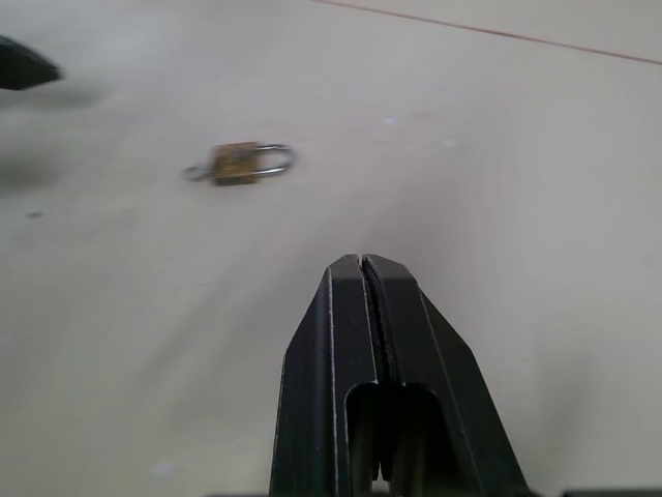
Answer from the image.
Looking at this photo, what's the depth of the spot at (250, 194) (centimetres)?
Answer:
19.4 centimetres
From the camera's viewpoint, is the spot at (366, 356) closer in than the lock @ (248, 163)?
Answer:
Yes
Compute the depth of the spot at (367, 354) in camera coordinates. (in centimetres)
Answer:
6.3 centimetres
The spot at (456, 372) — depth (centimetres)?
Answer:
6.2 centimetres
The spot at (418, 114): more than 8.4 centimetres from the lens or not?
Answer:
Yes
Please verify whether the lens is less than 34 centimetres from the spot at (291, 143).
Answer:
Yes
